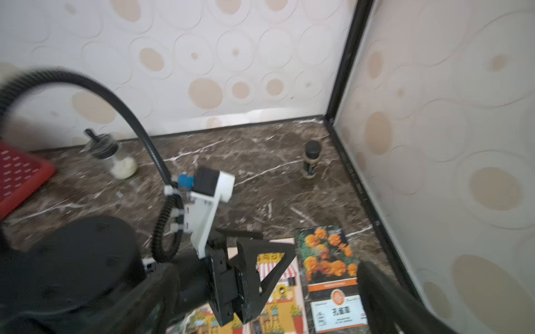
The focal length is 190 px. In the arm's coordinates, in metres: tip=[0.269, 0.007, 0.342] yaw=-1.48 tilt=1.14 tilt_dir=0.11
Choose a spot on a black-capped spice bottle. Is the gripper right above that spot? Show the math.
Black-capped spice bottle: at (313, 146)
Going straight down, the gripper lands at: (272, 312)
Offset right in the image: about 0.099 m
Offset up in the image: about 0.296 m
Image right, in the arm's axes = (cos(yaw), sin(yaw)) = (cos(-1.48), sin(-1.48)) = (0.091, -0.996)
Image up, in the arm's axes = (-sin(yaw), cos(yaw)) = (0.996, 0.091)
Move = offset right * image right + offset up * image up = 0.099 * (0.091, -0.996) + 0.296 * (0.996, 0.091) = (0.304, -0.072) m
New position = tip + move = (0.269, 0.007) + (0.304, -0.072) = (0.573, -0.065) m
Distance to move = sqrt(0.304^2 + (-0.072)^2) = 0.312 m
Lined up (within 0.02 m)? 0.312 >= 0.02, so no
